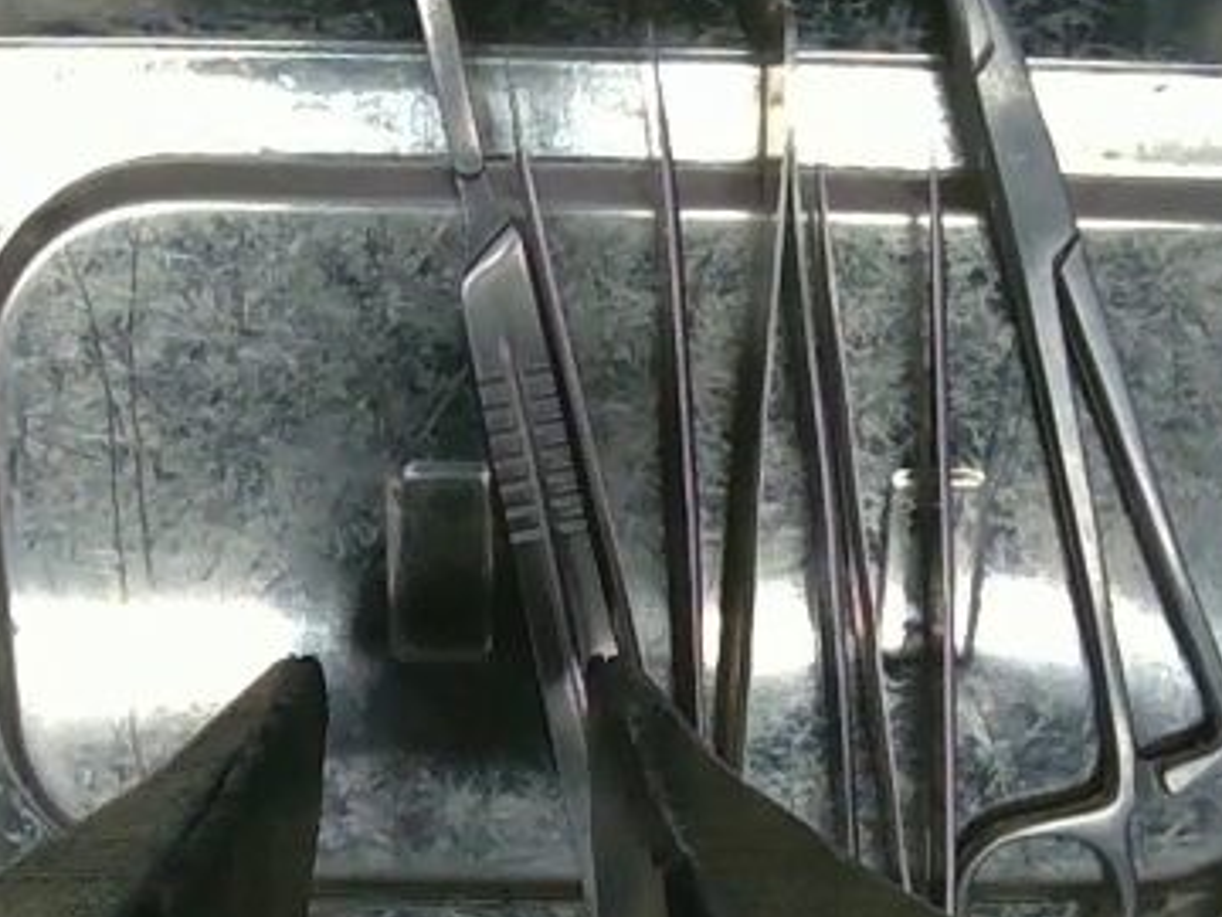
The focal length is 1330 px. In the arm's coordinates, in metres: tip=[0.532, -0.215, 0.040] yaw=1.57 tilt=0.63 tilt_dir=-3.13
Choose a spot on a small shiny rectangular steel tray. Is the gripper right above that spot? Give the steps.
Small shiny rectangular steel tray: pixel (15, 198)
Going straight down, the gripper lands at: (465, 622)
Gap right in the picture ≈ -0.052 m
Gap up in the picture ≈ 0.052 m
Picture right, in the arm's axes = (cos(yaw), sin(yaw)) = (cos(1.57), sin(1.57)) = (0.001, 1.000)
Picture up, in the arm's axes = (-sin(yaw), cos(yaw)) = (-1.000, 0.001)
Move = gap right * picture right + gap up * picture up = -0.052 * (0.001, 1.000) + 0.052 * (-1.000, 0.001) = (-0.052, -0.052) m
Target = tip + move = (0.532, -0.215) + (-0.052, -0.052) = (0.480, -0.267) m
Length of the move = sqrt((-0.052)^2 + (-0.052)^2) = 0.074 m
Lined up (within 0.02 m)? 0.074 >= 0.02, so no
